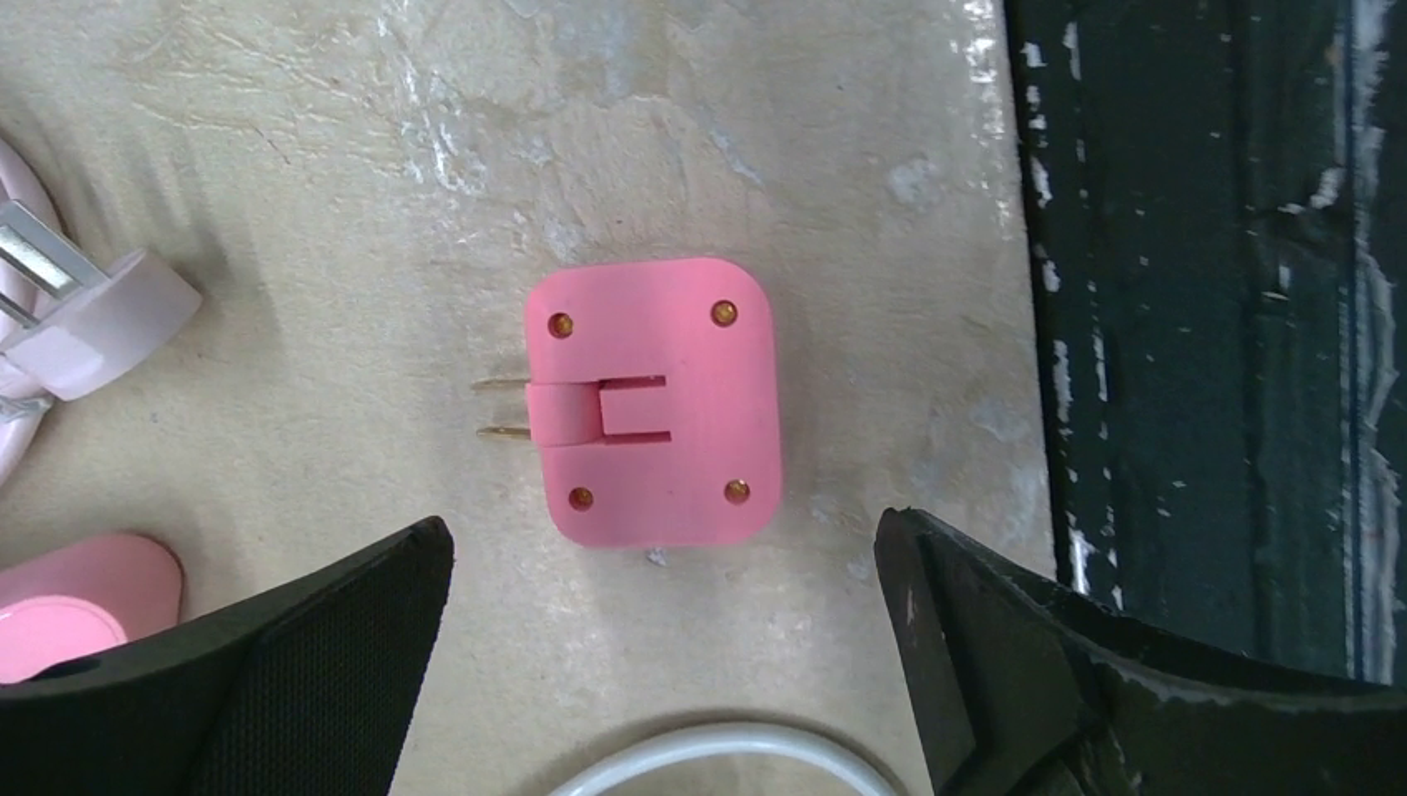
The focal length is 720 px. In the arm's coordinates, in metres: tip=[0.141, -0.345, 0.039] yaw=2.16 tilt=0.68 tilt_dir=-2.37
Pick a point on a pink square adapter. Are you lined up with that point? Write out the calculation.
Pink square adapter: pixel (652, 349)
Where the gripper would land if lowered straight down: (686, 503)
Offset right in the picture ≈ -0.008 m
Offset up in the picture ≈ 0.035 m
Picture right, in the arm's axes = (cos(yaw), sin(yaw)) = (cos(2.16), sin(2.16)) = (-0.556, 0.831)
Picture up, in the arm's axes = (-sin(yaw), cos(yaw)) = (-0.831, -0.556)
Move = offset right · picture right + offset up · picture up = -0.008 · (-0.556, 0.831) + 0.035 · (-0.831, -0.556) = (-0.025, -0.026) m
Goal = tip + move = (0.141, -0.345) + (-0.025, -0.026) = (0.116, -0.371) m
Distance to move = √((-0.025)² + (-0.026)²) = 0.036 m
Lined up (within 0.02 m)? 0.036 ≥ 0.02, so no
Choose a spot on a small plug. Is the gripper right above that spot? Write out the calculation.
Small plug: pixel (120, 310)
Where the gripper would land if lowered straight down: (686, 503)
Offset right in the picture ≈ -0.120 m
Offset up in the picture ≈ 0.043 m
Picture right, in the arm's axes = (cos(yaw), sin(yaw)) = (cos(2.16), sin(2.16)) = (-0.556, 0.831)
Picture up, in the arm's axes = (-sin(yaw), cos(yaw)) = (-0.831, -0.556)
Move = offset right · picture right + offset up · picture up = -0.120 · (-0.556, 0.831) + 0.043 · (-0.831, -0.556) = (0.031, -0.124) m
Goal = tip + move = (0.141, -0.345) + (0.031, -0.124) = (0.172, -0.469) m
Distance to move = √(0.031² + (-0.124)²) = 0.128 m
Lined up (within 0.02 m)? 0.128 ≥ 0.02, so no
